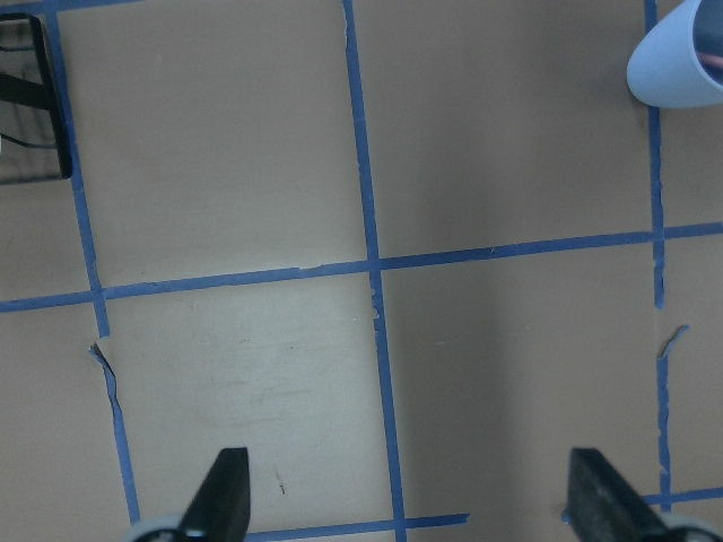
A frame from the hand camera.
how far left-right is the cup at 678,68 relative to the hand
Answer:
Roughly 19.1 cm right for the cup at 678,68.
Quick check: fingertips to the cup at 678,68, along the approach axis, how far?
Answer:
20.3 cm from the fingertips.
